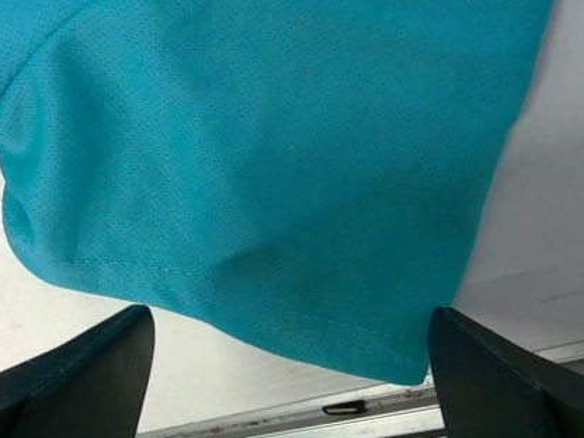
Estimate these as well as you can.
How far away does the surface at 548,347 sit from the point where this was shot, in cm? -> 15.0 cm
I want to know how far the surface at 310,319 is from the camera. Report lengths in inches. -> 6.3 in
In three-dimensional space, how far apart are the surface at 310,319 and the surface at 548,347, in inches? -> 2.6 in
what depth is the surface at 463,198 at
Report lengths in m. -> 0.140 m
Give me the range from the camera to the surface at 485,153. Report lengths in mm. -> 135 mm
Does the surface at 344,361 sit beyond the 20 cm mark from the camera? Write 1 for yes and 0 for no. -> 0
